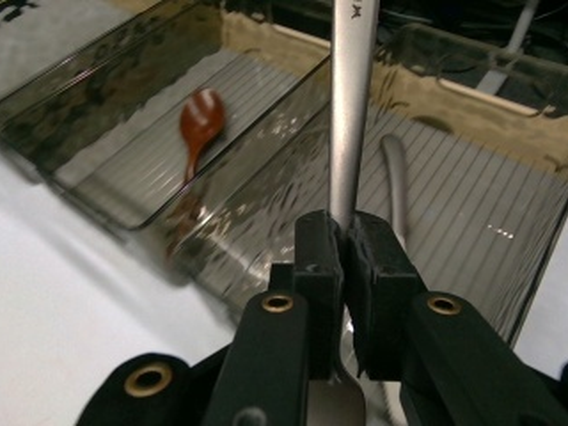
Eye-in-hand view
The nearer to the camera, of pixel (446, 77) and the silver metal fork at (352, 105), is the silver metal fork at (352, 105).
The picture puts pixel (66, 114) at a depth of 0.328 m.
Between pixel (315, 25) and pixel (389, 192), the object deeper in the scene is pixel (315, 25).
Between pixel (25, 178) and pixel (519, 176), the nearer to the camera turns out to be pixel (519, 176).
From the lens, pixel (199, 160) is about 0.338 m away.
Taking depth into account, pixel (315, 25) and pixel (25, 178) are 0.296 m apart.
